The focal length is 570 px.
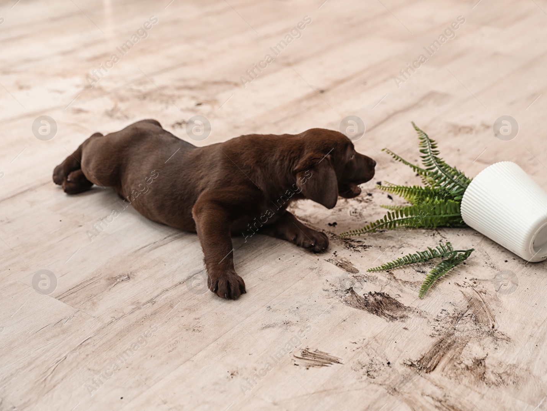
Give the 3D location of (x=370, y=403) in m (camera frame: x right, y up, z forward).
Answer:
(0.35, -0.71, 2.02)

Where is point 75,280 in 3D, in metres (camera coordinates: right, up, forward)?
(-0.94, -0.36, 2.70)

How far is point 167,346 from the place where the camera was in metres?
2.29

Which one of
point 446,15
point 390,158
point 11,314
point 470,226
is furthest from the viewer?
point 446,15

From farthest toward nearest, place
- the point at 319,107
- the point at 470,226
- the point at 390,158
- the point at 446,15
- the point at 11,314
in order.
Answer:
1. the point at 446,15
2. the point at 319,107
3. the point at 390,158
4. the point at 470,226
5. the point at 11,314

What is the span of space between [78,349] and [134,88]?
3.18 meters

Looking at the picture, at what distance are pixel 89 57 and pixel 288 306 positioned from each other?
422 centimetres

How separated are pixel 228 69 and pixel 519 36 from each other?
3289 mm

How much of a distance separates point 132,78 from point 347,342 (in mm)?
3734

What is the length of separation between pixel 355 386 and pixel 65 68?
454 cm

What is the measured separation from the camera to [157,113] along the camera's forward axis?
4496mm

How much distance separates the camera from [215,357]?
2235mm

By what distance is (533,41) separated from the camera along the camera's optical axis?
6052mm

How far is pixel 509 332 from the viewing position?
2.36 meters

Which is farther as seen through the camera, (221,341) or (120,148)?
(120,148)

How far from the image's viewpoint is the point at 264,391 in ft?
6.81

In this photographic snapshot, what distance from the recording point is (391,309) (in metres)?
2.49

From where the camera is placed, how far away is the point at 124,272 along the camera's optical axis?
276 cm

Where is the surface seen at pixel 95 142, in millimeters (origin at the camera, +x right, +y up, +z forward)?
(-1029, 361, 3268)

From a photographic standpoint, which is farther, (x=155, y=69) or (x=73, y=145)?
(x=155, y=69)

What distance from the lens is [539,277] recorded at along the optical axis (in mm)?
2669

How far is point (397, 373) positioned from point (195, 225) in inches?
51.9

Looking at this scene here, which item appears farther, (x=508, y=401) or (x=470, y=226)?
(x=470, y=226)
